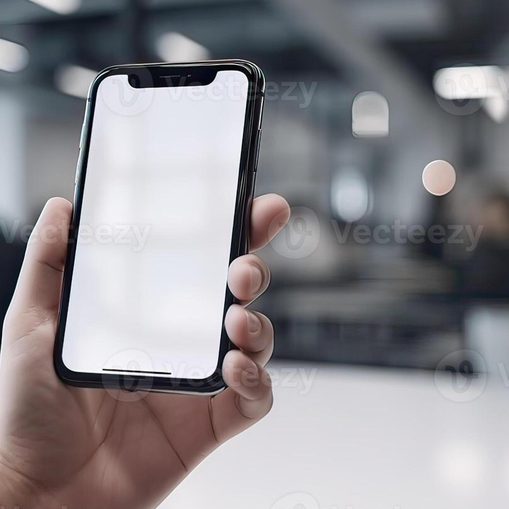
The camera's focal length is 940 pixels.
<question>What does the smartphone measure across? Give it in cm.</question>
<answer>7.6cm</answer>
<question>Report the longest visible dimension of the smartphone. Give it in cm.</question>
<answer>14.2cm</answer>
